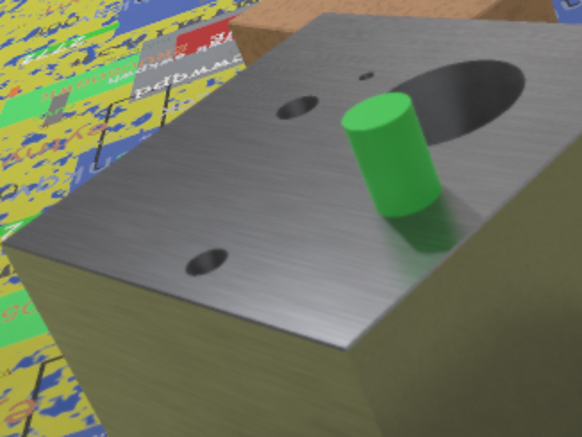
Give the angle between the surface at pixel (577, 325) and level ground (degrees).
90
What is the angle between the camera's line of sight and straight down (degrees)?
63
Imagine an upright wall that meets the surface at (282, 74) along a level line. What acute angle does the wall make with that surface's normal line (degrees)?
0
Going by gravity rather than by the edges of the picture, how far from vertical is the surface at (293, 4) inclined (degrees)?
90
